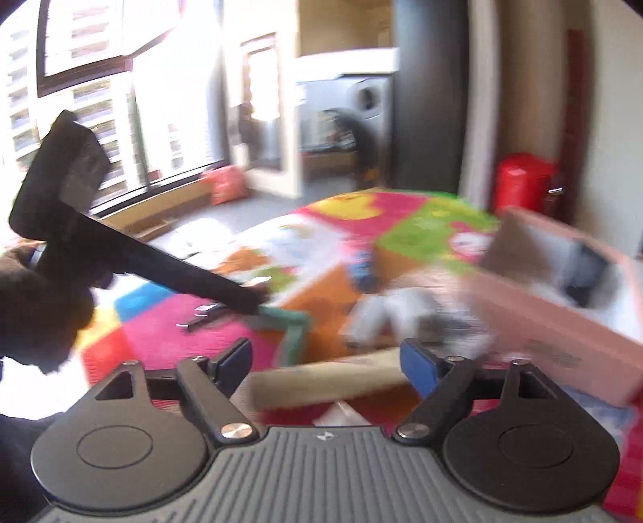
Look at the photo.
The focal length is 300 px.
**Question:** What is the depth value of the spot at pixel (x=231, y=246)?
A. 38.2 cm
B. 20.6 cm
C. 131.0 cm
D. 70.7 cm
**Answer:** A.

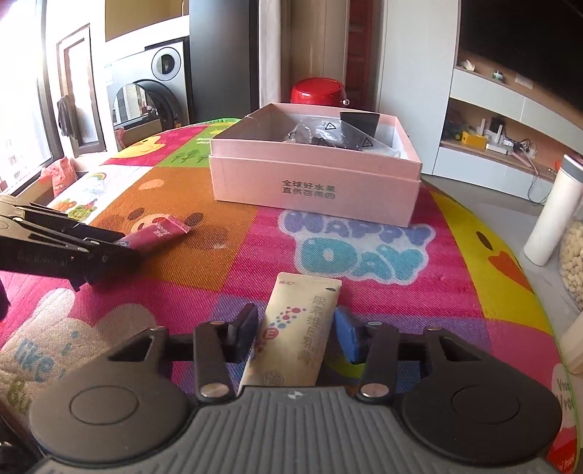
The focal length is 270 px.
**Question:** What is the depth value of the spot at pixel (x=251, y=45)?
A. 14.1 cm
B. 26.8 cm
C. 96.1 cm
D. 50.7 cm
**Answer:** C.

